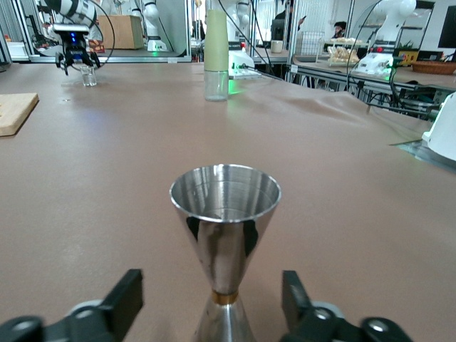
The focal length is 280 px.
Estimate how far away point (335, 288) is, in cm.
21.2
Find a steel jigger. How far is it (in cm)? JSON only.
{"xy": [225, 213], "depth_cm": 17.4}
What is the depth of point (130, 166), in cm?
40.1
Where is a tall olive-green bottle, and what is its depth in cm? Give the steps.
Pixel: (216, 46)
Edges: (204, 54), (228, 54)
Span in pixels = 228 - 204 = 24 px
Actual span ≈ 7.0 cm
Depth = focal length · actual span / span in pixels = 280 · 7.0 / 24 = 81.7 cm
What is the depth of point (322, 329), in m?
0.098
